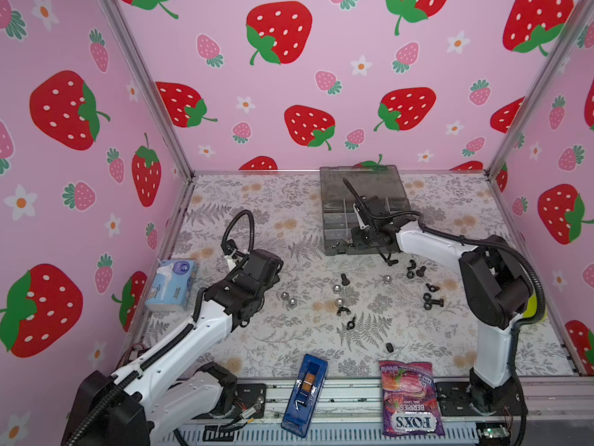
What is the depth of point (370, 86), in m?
1.00
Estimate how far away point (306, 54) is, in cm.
92.9
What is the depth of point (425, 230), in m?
0.64
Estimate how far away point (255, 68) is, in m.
0.96
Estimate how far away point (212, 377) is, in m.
0.65
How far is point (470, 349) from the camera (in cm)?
83.2
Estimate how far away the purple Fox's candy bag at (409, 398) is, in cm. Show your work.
True span: about 12.9 cm
Edge pixels: (381, 399), (437, 396)
Apparent span = sqrt((437 - 381)^2 + (399 - 396)^2) = 56 px
Focal length: about 320 px
Depth = focal length * true span / apparent span = 320 * 12.9 / 56 = 73.7 cm
